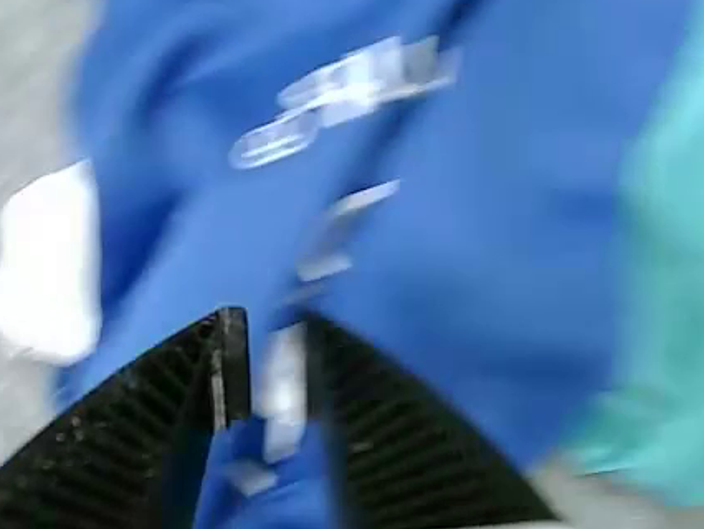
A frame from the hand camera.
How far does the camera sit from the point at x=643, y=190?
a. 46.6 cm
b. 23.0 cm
b
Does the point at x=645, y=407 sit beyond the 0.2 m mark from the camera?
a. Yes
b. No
a
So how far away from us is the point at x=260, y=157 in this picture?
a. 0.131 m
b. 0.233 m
b
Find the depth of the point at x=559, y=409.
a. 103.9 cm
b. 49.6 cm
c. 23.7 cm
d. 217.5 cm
c
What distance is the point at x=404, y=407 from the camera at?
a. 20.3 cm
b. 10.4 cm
b
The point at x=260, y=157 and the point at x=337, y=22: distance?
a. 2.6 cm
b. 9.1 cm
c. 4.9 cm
c
